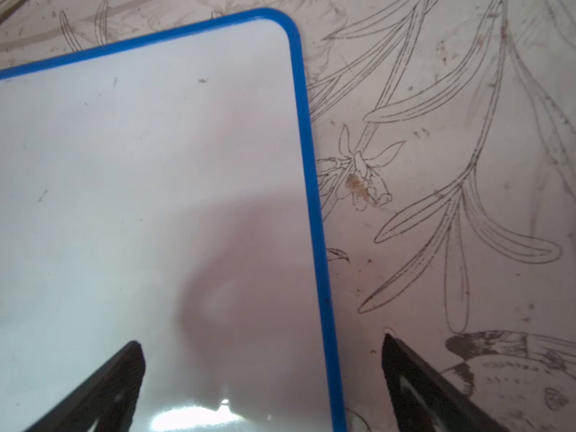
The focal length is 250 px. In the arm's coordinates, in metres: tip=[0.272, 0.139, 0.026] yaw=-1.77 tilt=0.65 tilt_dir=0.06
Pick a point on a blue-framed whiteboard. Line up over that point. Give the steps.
Blue-framed whiteboard: at (133, 222)
Where the gripper would land: (271, 341)
Error right in the picture ≈ -0.073 m
Error up in the picture ≈ 0.052 m
Picture right, in the arm's axes = (cos(yaw), sin(yaw)) = (cos(-1.77), sin(-1.77)) = (-0.198, -0.980)
Picture up, in the arm's axes = (-sin(yaw), cos(yaw)) = (0.980, -0.198)
Move = error right × picture right + error up × picture up = -0.073 × (-0.198, -0.980) + 0.052 × (0.980, -0.198) = (0.065, 0.061) m
New position = tip + move = (0.272, 0.139) + (0.065, 0.061) = (0.337, 0.200) m
Distance to move = √(0.065² + 0.061²) = 0.089 m
Already lined up (within 0.02 m)? 0.089 ≥ 0.02, so no
